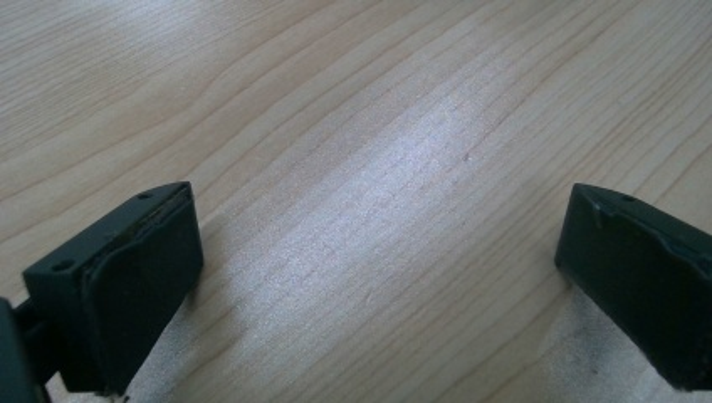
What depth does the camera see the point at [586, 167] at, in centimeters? 11.0 cm
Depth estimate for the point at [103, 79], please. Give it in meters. 0.119 m
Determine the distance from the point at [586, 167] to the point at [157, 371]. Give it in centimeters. 13.1 cm
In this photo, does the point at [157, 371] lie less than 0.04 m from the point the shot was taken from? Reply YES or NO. NO
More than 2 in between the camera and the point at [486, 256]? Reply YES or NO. YES
